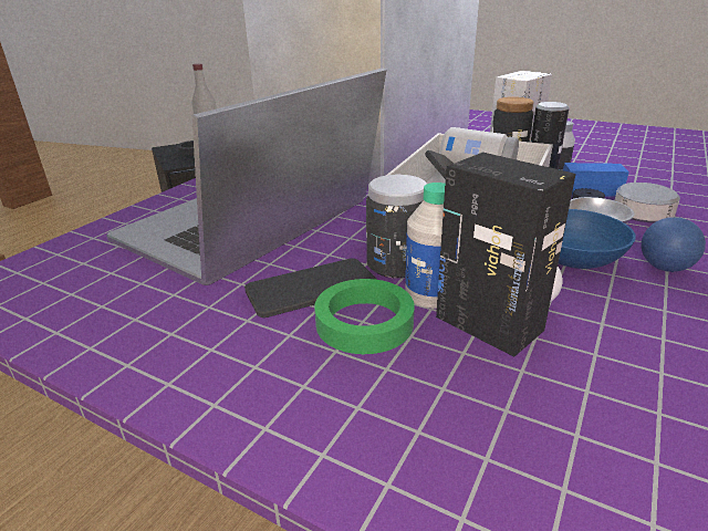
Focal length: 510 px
Between the jar located at column 391, row 221 and the block located at column 597, row 176, the one more in the foreground is the jar.
The camera sees the can located at column 648, row 200 at a depth of 736 mm.
The surface at column 368, row 293 sits 575 mm from the camera.
